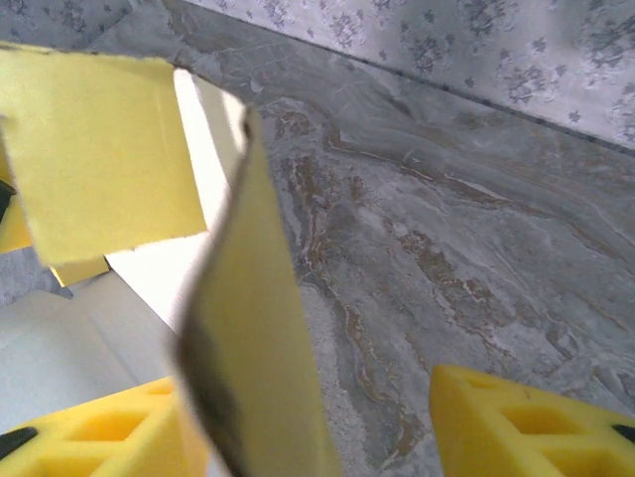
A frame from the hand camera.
In camera coordinates, the surface at 354,30 has a depth of 19.2 inches.
The surface at 237,46 lies at roughly 22.6 inches from the camera.
Looking through the camera, the surface at 580,282 is about 13.2 inches away.
Seen from the camera, the surface at 518,71 lies at a depth of 15.8 inches.
